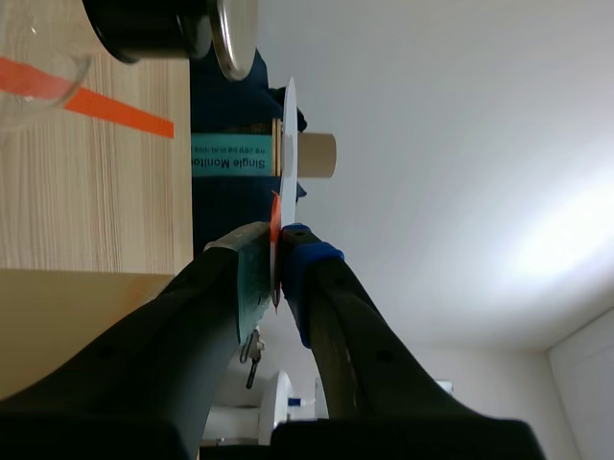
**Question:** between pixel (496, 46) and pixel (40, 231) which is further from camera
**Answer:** The farther one is pixel (496, 46).

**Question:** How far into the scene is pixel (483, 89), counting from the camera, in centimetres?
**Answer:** Close to 95.1 cm.

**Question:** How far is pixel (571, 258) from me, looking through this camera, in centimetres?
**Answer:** I'd say 150.8 cm.

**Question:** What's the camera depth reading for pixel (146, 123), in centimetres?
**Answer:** Close to 37.9 cm.

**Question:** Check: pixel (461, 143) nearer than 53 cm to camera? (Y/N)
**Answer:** N

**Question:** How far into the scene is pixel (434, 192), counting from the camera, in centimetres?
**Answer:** It's roughly 126.6 cm from the lens.

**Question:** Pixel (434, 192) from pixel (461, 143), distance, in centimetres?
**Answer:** Around 21.7 cm.

